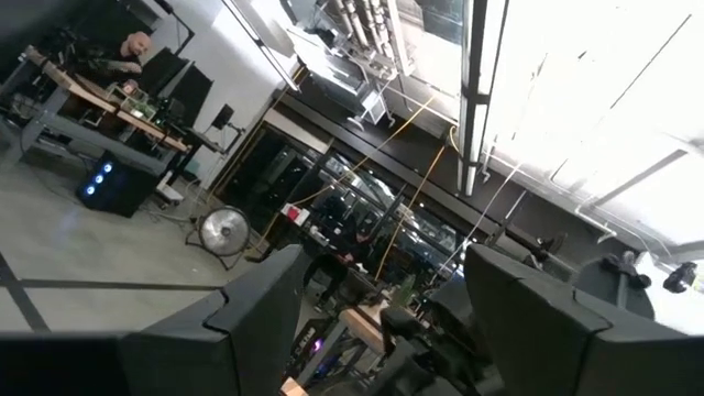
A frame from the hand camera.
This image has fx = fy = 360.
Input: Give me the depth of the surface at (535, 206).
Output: 4.93 m.
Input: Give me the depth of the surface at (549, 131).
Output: 3.64 m.
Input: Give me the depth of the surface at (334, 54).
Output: 4.50 m.
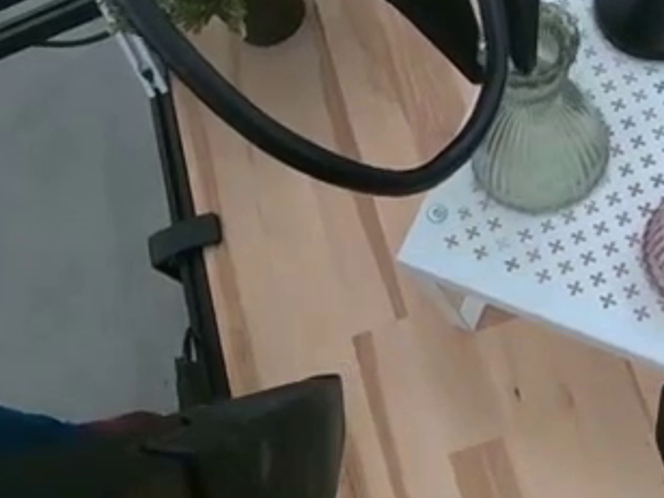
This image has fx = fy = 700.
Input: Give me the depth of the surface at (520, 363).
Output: 0.46 m.
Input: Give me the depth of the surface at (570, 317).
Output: 0.31 m.
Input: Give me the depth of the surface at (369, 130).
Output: 0.56 m.
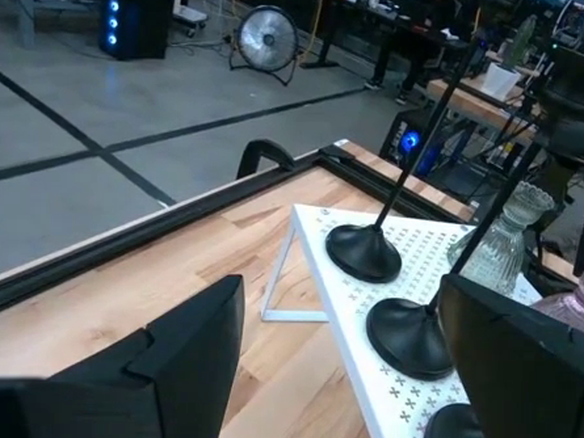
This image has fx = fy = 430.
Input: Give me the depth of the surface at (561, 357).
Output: 0.06 m.
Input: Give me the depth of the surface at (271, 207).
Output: 0.67 m.
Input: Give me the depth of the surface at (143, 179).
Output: 2.11 m.
